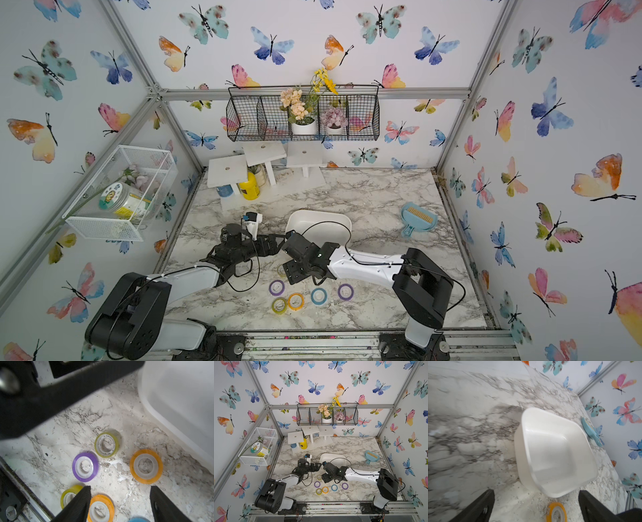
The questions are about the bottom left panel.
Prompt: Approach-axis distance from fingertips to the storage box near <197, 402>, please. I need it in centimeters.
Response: 9.0

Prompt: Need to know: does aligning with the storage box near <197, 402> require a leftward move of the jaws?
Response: no

